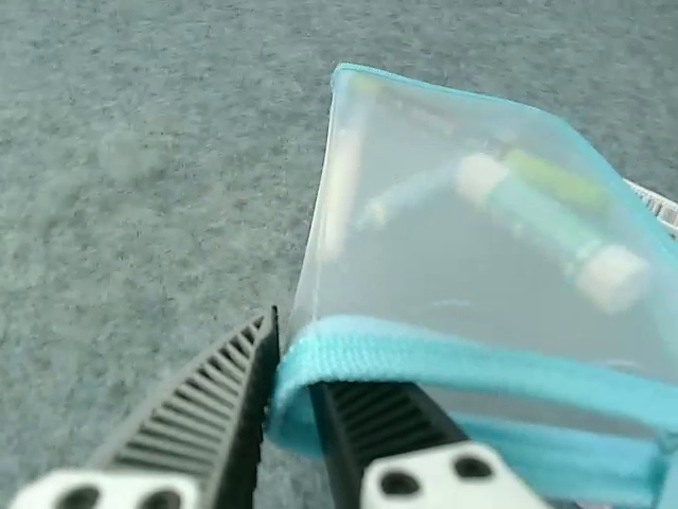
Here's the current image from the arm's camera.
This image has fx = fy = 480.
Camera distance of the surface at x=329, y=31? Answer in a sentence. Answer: Looking through the camera, the surface at x=329, y=31 is about 28.7cm away.
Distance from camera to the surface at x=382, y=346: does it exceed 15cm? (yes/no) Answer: No
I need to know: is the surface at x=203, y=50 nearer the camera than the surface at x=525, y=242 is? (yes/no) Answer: No
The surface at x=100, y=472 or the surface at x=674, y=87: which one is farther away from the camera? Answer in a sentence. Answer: Of the surface at x=100, y=472 and the surface at x=674, y=87, the one farther from the camera is the surface at x=674, y=87.
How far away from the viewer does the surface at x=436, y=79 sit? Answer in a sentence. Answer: The z-distance from the camera to the surface at x=436, y=79 is 26.8cm.
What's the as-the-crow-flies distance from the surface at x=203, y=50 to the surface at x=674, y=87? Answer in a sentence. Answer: The surface at x=674, y=87 lies at a distance from the surface at x=203, y=50 of about 26.4cm.
